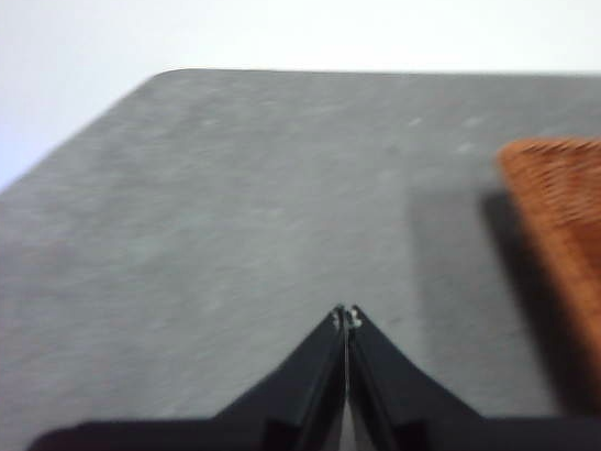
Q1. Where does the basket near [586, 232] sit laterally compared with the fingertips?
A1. Right: 6.9 inches

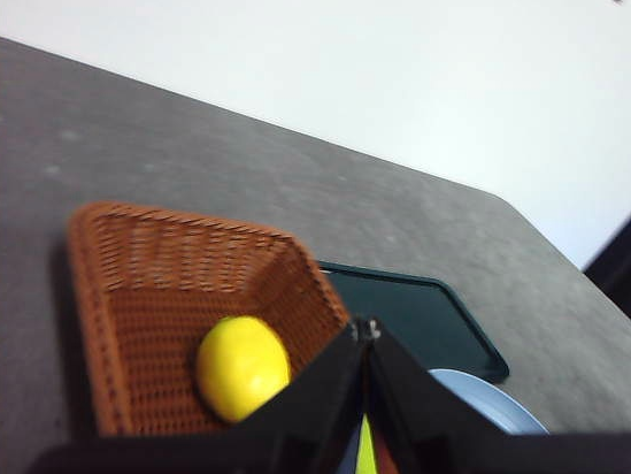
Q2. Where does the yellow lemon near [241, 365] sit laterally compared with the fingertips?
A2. Left: 3.0 inches

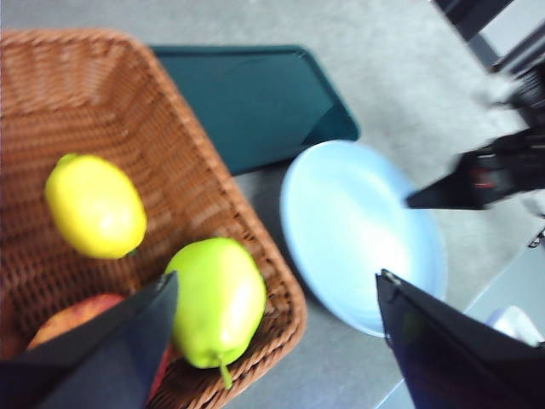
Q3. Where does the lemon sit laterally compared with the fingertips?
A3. Left: 4.5 inches

